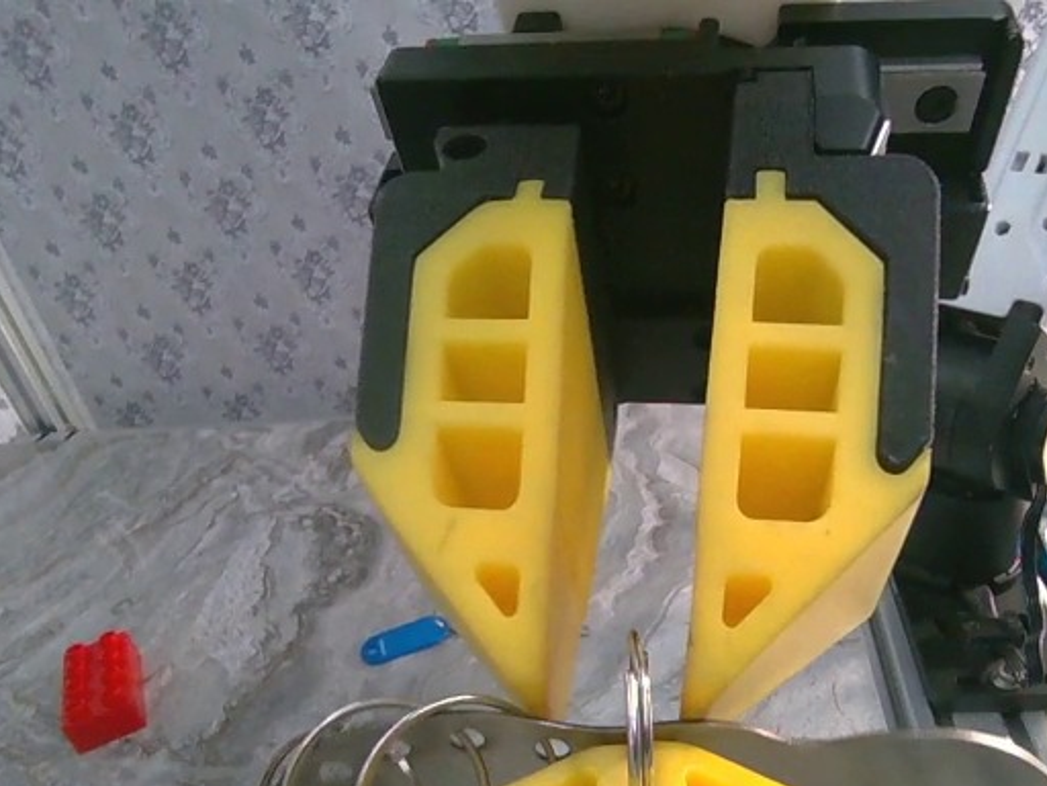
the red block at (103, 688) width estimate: 3.8 cm.
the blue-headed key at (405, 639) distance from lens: 43.4 cm.
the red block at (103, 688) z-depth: 40.1 cm.
